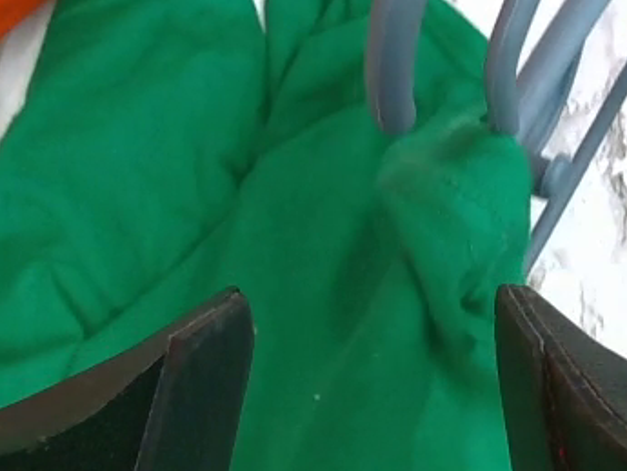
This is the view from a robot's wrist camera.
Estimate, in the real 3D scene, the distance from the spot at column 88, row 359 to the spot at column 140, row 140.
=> The spot at column 140, row 140 lies at a distance from the spot at column 88, row 359 of about 4.0 in.
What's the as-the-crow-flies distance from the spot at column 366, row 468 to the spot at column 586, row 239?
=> Straight-line distance, the spot at column 366, row 468 to the spot at column 586, row 239: 10.3 in.
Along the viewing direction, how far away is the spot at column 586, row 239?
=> The spot at column 586, row 239 has a depth from the camera of 15.3 in.
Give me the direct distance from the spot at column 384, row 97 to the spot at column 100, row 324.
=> Measured in 3D, the distance from the spot at column 384, row 97 to the spot at column 100, row 324 is 9.9 in.
